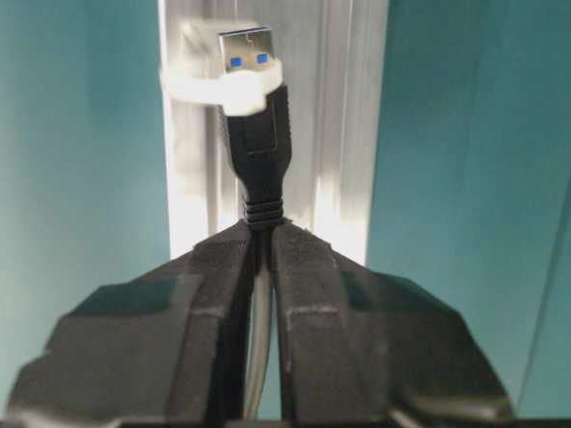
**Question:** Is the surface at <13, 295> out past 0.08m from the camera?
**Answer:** yes

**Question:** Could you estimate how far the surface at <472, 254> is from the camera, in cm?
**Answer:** Roughly 23.4cm.

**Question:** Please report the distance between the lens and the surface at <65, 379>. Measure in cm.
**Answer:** That's 6.6cm.

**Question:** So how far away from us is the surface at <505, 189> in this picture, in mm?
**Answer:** About 227mm.

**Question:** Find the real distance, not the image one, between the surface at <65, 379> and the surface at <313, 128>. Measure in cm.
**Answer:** I get 13.2cm.

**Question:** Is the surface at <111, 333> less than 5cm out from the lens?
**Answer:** no

